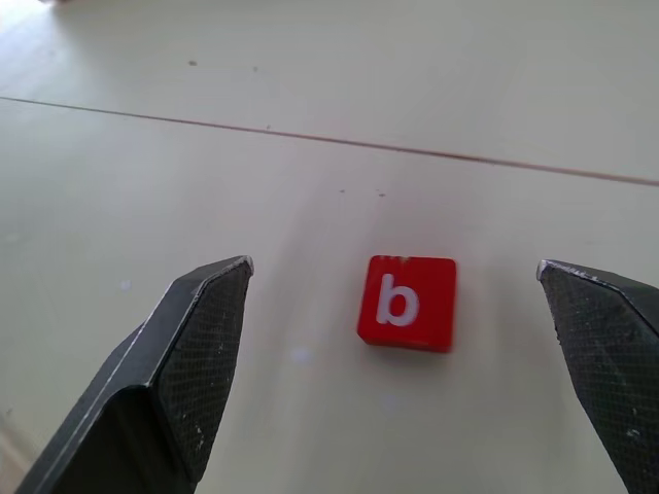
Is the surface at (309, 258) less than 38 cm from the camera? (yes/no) Yes.
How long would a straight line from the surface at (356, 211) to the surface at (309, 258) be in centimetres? ~2.9 cm
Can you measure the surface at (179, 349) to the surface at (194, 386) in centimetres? roughly 0.8 cm
